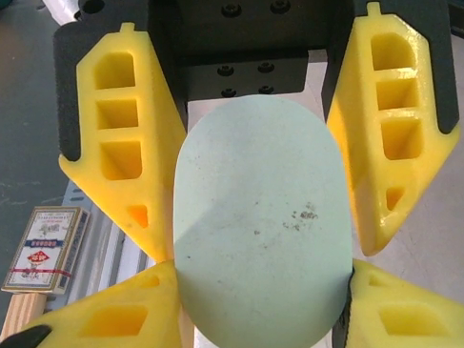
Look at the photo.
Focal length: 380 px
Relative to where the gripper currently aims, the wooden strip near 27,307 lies 22 centimeters left and 23 centimeters down.
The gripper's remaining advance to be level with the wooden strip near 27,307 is 18 centimeters.
